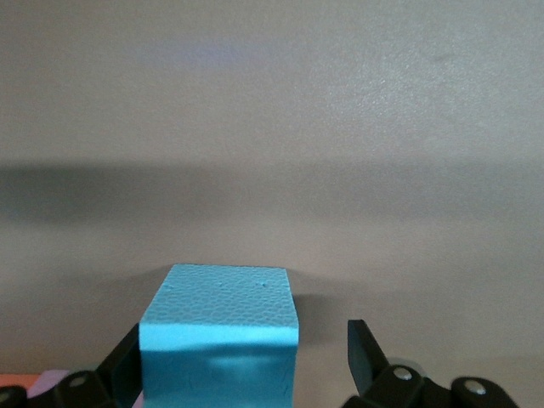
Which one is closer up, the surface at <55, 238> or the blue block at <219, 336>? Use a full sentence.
The surface at <55, 238> and the blue block at <219, 336> differ in depth, and the closer of them is the blue block at <219, 336>.
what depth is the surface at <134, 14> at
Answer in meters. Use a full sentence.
The estimated depth of the surface at <134, 14> from the camera is 0.150m.
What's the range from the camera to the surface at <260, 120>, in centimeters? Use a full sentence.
The distance from the camera to the surface at <260, 120> is 16.2cm.
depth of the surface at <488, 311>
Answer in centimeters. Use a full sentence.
Measured from the camera, the surface at <488, 311> is 19.1cm away.
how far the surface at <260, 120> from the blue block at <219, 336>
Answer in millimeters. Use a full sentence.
distance from the surface at <260, 120> to the blue block at <219, 336> is roughly 100mm
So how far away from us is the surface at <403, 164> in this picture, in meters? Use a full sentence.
The estimated depth of the surface at <403, 164> from the camera is 0.170m.
